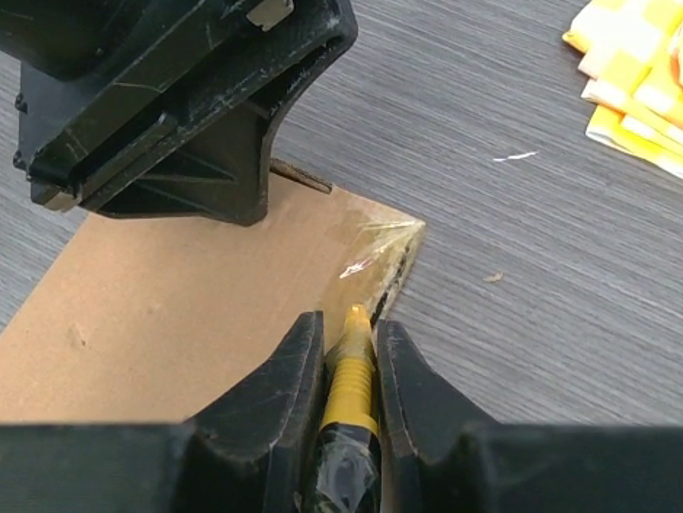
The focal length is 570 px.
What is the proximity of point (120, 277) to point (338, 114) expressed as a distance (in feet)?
0.45

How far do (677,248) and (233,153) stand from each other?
20.7 cm

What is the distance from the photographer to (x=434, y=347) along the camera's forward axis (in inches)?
9.69

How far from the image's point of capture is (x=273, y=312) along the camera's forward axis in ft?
0.74

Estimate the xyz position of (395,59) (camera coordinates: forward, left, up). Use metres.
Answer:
(0.313, -0.030, 0.108)

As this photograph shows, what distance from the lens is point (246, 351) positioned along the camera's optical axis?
0.22 m

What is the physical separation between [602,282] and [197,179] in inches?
7.17

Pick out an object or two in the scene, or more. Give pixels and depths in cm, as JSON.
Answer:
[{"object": "box", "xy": [139, 314], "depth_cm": 22.9}]

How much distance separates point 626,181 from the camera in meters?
0.28

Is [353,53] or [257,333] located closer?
[257,333]

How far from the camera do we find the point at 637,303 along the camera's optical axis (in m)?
0.25

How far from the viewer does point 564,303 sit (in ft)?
0.82

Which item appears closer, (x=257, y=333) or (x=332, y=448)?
(x=332, y=448)

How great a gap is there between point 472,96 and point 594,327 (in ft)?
0.44

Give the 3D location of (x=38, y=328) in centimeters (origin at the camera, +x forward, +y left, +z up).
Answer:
(23.1, 12.2, -2.9)

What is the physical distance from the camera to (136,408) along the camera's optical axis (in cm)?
21.3

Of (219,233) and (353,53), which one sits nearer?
(219,233)

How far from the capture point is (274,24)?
127 millimetres
